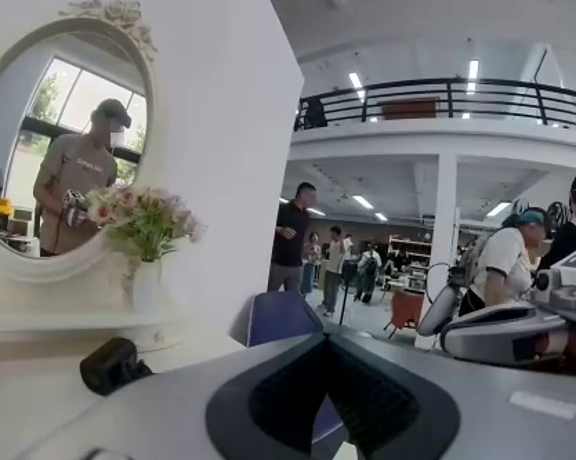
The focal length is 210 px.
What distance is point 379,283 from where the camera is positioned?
15.037 ft

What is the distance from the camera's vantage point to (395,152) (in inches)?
91.28

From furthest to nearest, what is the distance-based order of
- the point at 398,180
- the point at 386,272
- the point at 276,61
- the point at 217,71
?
the point at 386,272 > the point at 398,180 > the point at 276,61 > the point at 217,71

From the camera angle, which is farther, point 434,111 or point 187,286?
point 434,111

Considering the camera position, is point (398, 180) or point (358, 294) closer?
point (398, 180)

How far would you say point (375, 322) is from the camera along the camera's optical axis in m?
3.093

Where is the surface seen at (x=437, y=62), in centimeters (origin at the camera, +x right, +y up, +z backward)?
(292.9, 356.8, -297.0)

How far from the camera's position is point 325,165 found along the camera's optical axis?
138.44 inches

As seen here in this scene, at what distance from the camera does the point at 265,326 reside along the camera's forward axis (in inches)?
32.88

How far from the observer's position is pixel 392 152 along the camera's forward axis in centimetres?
234.5

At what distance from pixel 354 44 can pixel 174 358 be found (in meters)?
5.086

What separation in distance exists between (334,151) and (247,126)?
2.379 m

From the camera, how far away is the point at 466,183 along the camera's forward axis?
8.597 feet

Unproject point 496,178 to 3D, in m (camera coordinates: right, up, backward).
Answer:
(3.098, 0.822, -2.174)

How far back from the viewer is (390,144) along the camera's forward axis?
2.371 metres

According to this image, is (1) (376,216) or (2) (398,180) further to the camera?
(1) (376,216)

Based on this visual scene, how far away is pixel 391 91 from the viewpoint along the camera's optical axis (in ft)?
9.079

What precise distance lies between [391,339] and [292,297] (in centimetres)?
231.8

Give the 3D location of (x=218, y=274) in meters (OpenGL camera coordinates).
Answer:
(-0.260, -0.163, -0.769)

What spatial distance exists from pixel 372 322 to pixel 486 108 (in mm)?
3697

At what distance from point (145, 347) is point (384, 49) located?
5488 millimetres

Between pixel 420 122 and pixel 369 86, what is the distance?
125.6cm

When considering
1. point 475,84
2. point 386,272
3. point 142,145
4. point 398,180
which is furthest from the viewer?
point 386,272
